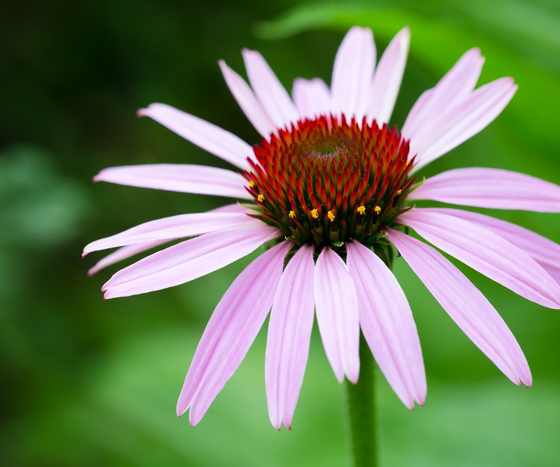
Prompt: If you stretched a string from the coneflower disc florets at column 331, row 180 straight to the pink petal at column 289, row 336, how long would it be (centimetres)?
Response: Approximately 3.8 centimetres

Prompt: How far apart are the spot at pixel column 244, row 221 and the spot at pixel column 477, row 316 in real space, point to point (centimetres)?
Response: Approximately 5.0 centimetres

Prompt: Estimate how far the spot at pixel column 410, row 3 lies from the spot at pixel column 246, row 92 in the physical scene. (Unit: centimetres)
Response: Approximately 5.0 centimetres

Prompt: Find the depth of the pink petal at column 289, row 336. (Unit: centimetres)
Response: Approximately 15.9 centimetres

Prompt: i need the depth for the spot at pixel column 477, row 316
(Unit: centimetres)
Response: Approximately 15.8 centimetres

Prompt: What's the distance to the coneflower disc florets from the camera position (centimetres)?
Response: Approximately 18.4 centimetres

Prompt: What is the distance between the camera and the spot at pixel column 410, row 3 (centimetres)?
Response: Approximately 23.2 centimetres

